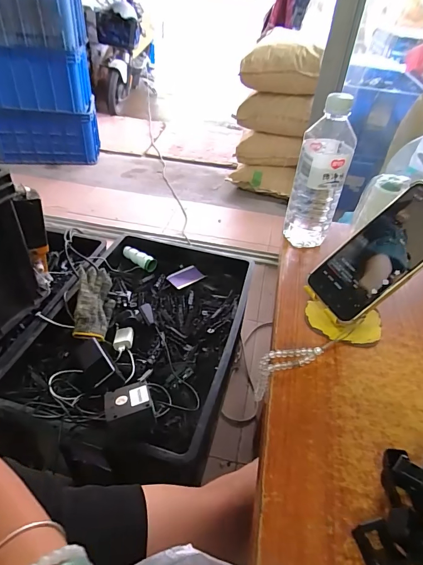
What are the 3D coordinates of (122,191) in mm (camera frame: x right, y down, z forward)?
(-491, -501, 1973)

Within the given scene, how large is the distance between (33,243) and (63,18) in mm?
1552

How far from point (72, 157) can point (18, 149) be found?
0.320 m

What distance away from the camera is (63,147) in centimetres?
212.6

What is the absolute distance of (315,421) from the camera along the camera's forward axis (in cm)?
34.0

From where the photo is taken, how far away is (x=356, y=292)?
1.277 feet

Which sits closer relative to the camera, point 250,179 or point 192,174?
point 250,179

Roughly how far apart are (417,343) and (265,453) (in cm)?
24.2

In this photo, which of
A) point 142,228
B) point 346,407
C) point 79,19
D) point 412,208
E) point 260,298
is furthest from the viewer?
point 79,19

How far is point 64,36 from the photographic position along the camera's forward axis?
5.997ft

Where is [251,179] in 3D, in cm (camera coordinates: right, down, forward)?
(22.6, -58.4, 202.7)

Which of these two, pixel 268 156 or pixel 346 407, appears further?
pixel 268 156

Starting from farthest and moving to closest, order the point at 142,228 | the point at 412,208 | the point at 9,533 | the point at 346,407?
the point at 142,228 → the point at 412,208 → the point at 346,407 → the point at 9,533

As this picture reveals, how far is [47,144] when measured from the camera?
2.108m

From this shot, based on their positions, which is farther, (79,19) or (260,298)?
(79,19)

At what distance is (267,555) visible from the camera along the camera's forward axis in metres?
0.258

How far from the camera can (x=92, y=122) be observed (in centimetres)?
212.7

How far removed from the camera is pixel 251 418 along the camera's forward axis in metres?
0.967

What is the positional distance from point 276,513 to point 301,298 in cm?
25.4

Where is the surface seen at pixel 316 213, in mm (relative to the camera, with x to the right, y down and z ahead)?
(158, -105, 538)

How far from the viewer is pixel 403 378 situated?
0.388 meters

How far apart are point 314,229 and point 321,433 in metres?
0.325

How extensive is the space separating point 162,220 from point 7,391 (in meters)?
1.168
